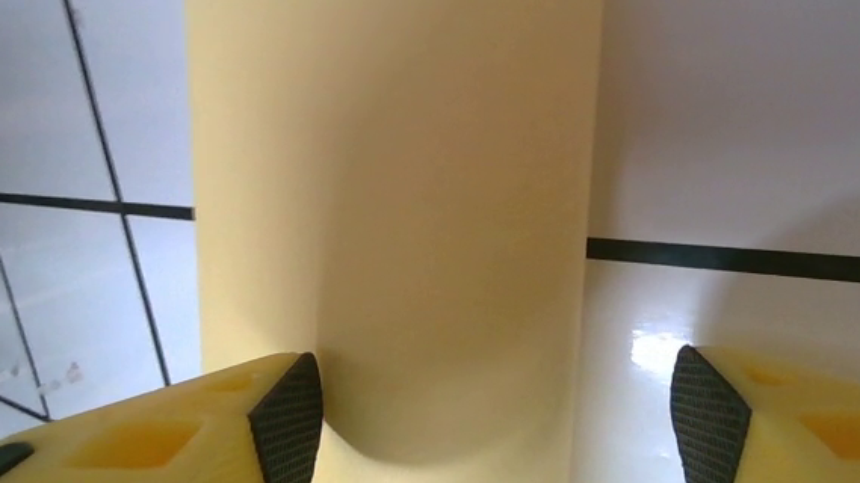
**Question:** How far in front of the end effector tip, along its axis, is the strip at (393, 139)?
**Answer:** 0.4 inches

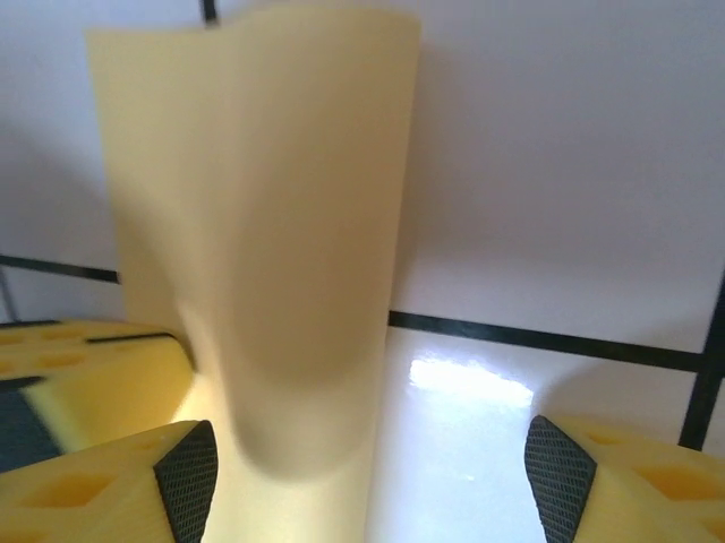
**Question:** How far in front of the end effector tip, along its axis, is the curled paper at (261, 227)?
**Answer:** 1.2 inches

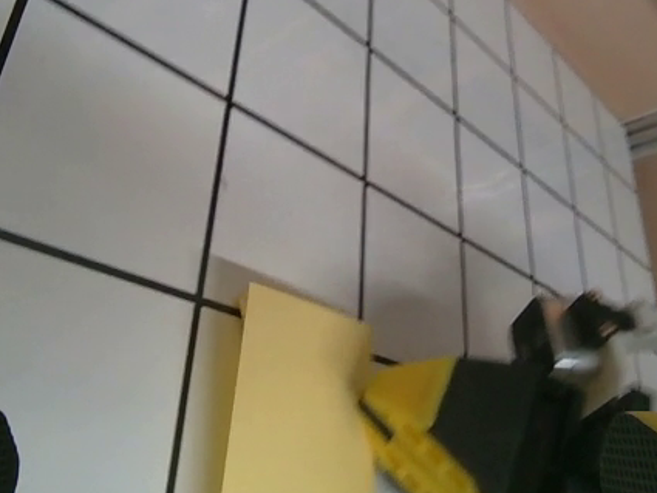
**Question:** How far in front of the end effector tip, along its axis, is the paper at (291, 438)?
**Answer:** 4.4 inches

